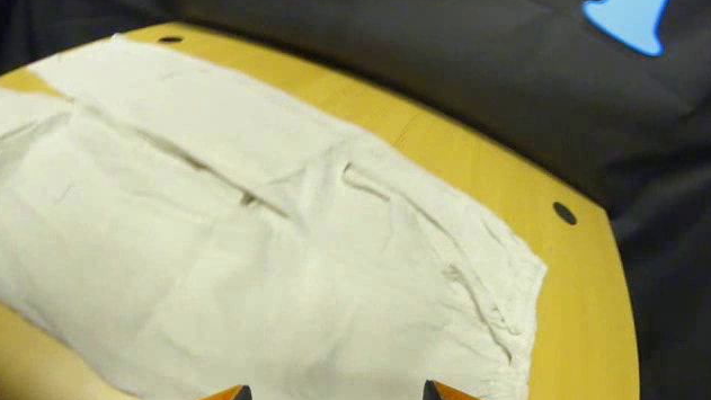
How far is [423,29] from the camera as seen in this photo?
541 mm

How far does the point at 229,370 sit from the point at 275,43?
0.684 meters

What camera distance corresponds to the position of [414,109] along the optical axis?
643mm

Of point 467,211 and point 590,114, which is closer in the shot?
point 467,211

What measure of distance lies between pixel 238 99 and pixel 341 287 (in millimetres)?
343

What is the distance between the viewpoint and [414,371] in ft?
0.767

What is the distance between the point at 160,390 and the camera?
170mm

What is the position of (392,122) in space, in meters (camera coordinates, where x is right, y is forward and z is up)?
(0.060, 0.567, 0.143)

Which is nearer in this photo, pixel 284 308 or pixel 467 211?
pixel 284 308

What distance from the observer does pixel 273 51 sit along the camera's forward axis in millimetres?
673

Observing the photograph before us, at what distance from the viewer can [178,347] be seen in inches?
7.70

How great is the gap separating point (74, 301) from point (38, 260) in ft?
0.190

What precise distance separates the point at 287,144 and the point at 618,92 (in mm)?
567

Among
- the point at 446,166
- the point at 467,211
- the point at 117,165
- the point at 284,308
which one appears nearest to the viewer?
the point at 284,308

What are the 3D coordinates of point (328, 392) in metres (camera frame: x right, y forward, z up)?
(-0.017, 0.204, -0.142)

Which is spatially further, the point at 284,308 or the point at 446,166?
the point at 446,166

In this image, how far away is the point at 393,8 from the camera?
0.528 meters

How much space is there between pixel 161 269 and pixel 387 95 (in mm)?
544

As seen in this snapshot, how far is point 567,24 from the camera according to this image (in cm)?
44.9

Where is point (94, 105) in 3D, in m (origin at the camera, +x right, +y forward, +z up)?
(-0.331, 0.362, 0.152)

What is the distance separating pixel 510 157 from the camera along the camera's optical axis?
24.86 inches

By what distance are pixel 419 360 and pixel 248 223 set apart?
18.9cm

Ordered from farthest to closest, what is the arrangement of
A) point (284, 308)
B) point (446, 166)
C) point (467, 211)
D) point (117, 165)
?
point (446, 166)
point (467, 211)
point (117, 165)
point (284, 308)
